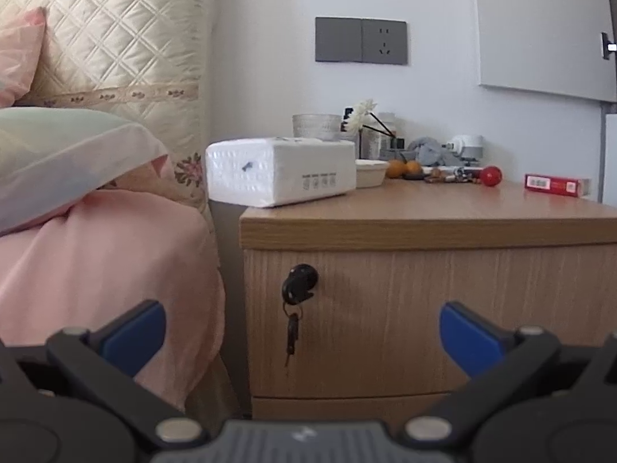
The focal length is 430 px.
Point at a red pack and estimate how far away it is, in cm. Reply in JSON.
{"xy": [554, 185], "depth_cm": 48.0}
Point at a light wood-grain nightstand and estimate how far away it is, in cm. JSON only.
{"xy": [394, 249], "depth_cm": 33.1}
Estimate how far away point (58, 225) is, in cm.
32.8
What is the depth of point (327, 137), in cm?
65.1
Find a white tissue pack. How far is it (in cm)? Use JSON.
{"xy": [264, 172], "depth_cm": 35.7}
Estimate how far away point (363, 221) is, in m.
0.32
